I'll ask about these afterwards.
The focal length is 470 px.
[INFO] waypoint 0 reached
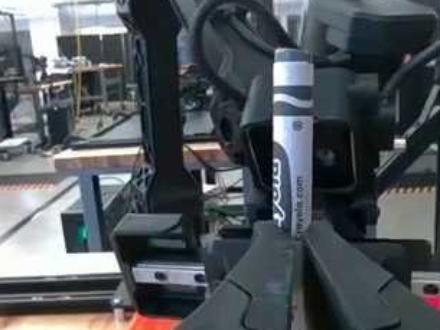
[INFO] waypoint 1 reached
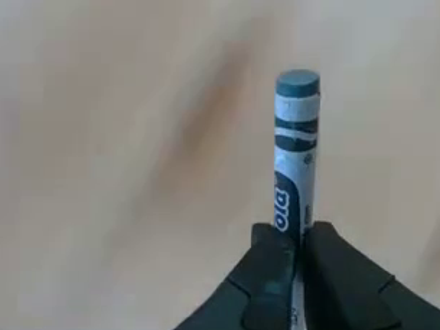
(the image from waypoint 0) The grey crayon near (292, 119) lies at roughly 10.6 centimetres from the camera.
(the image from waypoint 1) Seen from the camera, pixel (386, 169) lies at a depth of 15.9 centimetres.
